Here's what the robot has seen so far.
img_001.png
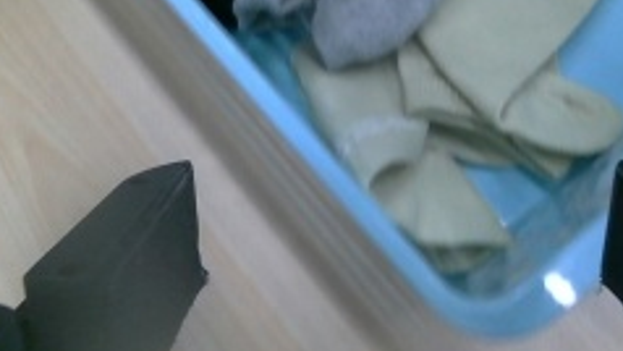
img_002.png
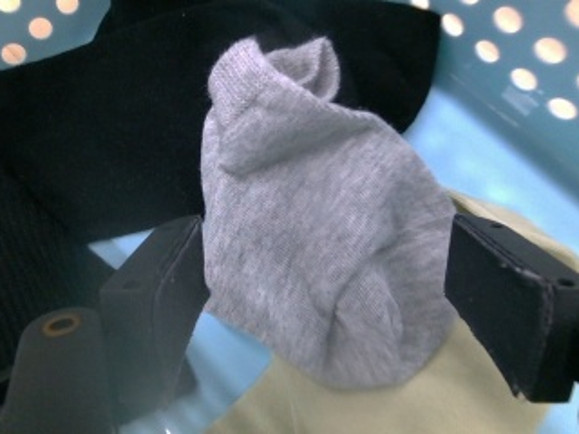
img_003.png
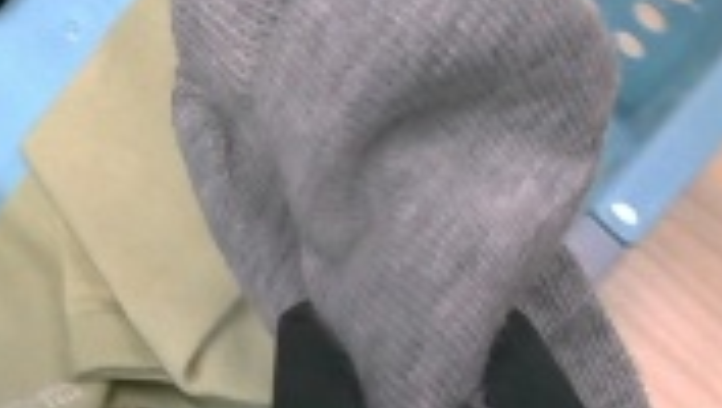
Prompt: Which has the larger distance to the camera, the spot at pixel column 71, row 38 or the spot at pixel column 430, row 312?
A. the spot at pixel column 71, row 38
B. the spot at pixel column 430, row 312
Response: A

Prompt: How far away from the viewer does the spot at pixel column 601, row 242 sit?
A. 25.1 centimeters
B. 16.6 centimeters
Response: B

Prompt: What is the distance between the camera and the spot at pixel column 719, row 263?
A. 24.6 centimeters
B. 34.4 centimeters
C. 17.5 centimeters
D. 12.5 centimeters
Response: A

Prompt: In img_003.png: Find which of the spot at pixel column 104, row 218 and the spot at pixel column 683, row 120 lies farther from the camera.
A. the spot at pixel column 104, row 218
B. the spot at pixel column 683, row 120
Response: A

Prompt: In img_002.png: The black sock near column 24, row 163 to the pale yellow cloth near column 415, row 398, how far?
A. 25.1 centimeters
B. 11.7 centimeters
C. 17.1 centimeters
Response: C

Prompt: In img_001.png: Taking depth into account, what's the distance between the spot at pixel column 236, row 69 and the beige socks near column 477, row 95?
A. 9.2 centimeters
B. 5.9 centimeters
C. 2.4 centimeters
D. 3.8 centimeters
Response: A

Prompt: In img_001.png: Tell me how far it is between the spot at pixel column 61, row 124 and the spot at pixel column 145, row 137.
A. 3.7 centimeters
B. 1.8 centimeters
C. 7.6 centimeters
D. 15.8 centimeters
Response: A

